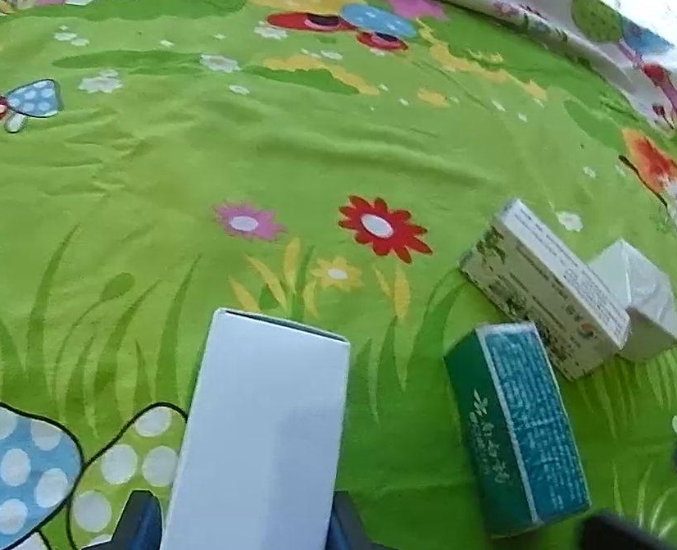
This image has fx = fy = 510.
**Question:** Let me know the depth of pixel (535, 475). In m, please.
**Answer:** around 0.144 m

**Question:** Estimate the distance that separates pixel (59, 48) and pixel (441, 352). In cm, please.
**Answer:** around 24.8 cm

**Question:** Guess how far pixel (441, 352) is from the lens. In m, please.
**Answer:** around 0.190 m

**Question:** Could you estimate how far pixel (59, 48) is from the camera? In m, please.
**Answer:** around 0.230 m

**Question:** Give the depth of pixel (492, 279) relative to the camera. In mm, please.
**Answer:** around 208 mm

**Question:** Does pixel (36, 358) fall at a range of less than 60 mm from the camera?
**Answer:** no

